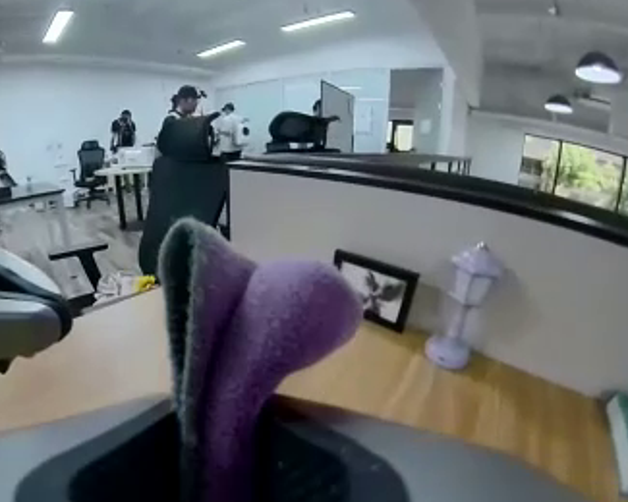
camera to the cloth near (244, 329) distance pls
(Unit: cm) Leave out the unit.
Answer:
8.2
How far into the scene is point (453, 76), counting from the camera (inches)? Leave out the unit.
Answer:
155.5
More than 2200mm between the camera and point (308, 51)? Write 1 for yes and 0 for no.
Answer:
1
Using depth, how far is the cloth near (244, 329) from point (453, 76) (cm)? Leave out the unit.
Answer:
508.7
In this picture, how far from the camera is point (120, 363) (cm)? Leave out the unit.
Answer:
33.6
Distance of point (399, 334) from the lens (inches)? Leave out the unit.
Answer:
20.5
